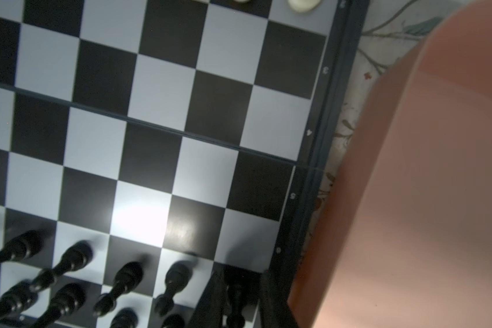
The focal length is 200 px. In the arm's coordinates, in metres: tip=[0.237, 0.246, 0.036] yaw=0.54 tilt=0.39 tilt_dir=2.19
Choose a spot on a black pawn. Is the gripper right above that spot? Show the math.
Black pawn: at (77, 255)
Going straight down, the gripper lands at: (241, 273)
Error right in the picture ≈ -0.079 m
Error up in the picture ≈ 0.011 m
Picture right, in the arm's axes = (cos(yaw), sin(yaw)) = (cos(0.54), sin(0.54)) = (0.858, 0.514)
Picture up, in the arm's axes = (-sin(yaw), cos(yaw)) = (-0.514, 0.858)
Move = error right · picture right + error up · picture up = -0.079 · (0.858, 0.514) + 0.011 · (-0.514, 0.858) = (-0.073, -0.031) m
Target = tip + move = (0.237, 0.246) + (-0.073, -0.031) = (0.164, 0.215) m
Length of the move = √((-0.073)² + (-0.031)²) = 0.079 m
Lined up (within 0.02 m)? 0.079 ≥ 0.02, so no
